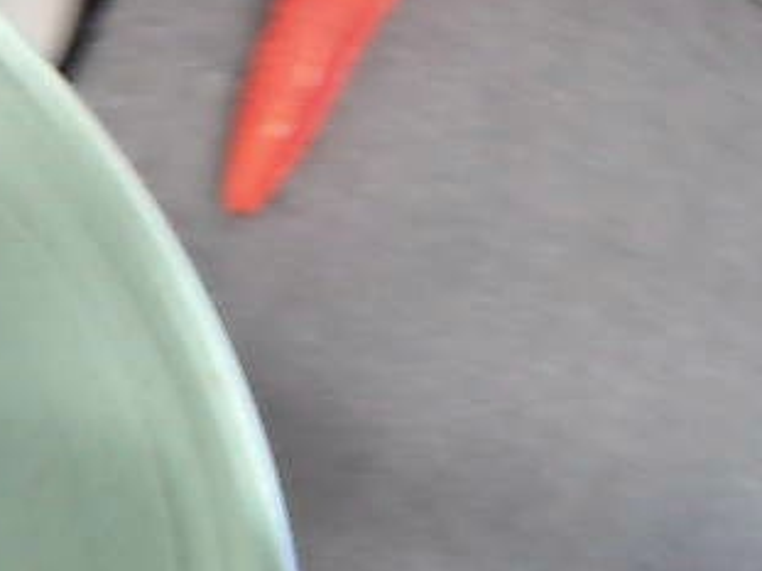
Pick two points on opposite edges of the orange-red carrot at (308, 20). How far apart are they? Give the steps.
Actual size ≈ 3.7 cm
Opposite edges: (274, 5), (365, 45)
Apparent size = √((365 − 274)² + (45 − 5)²) = 99 px
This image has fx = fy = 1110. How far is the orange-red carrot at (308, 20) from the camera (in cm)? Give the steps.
Distance = focal length × actual size / apparent size = 1110 × 3.7 / 99 = 41.5 cm
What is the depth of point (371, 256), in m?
0.401
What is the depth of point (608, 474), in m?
0.366
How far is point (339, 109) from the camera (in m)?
0.420
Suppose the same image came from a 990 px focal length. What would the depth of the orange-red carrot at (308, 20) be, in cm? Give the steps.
Distance = focal length × actual size / apparent size = 990 × 3.7 / 99 = 37.0 cm
